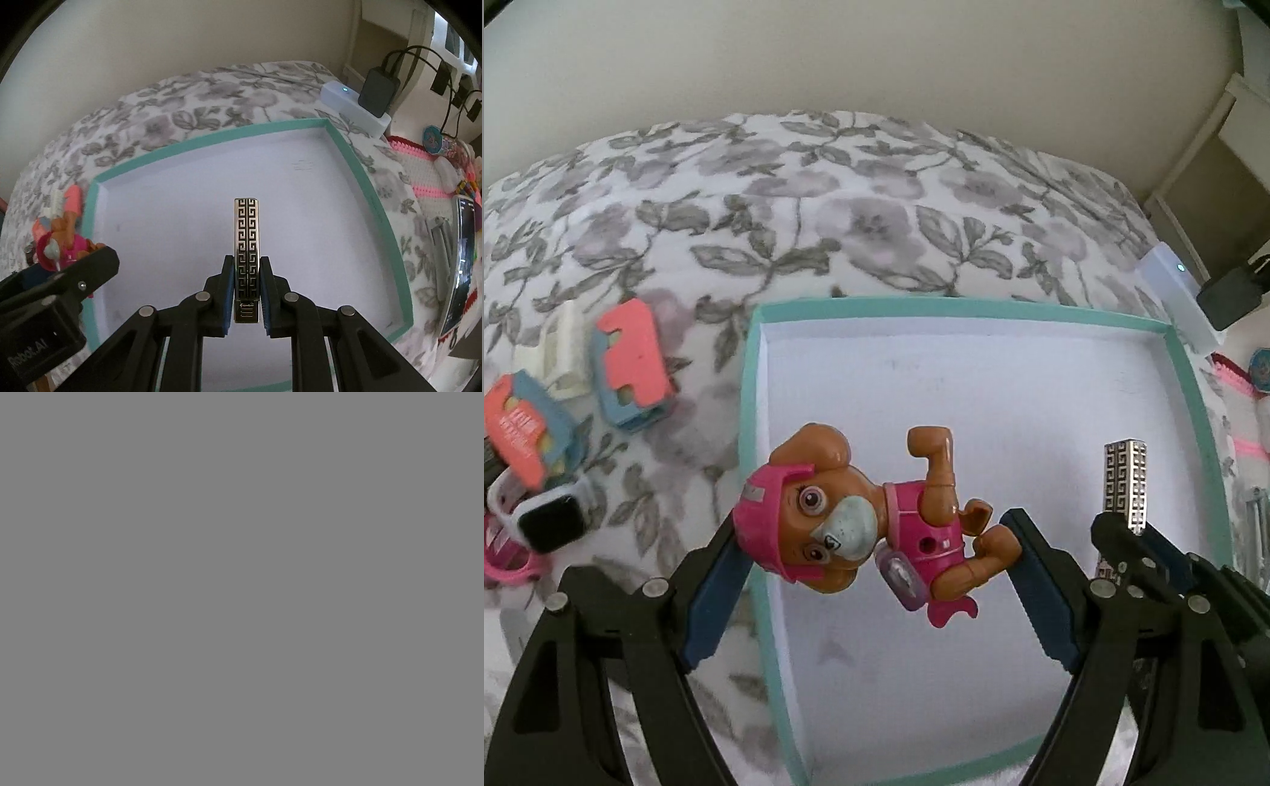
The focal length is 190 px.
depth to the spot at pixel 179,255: 0.157 m
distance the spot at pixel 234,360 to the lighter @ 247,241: 0.103 m
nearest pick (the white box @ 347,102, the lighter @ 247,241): the lighter
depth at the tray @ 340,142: 0.169 m
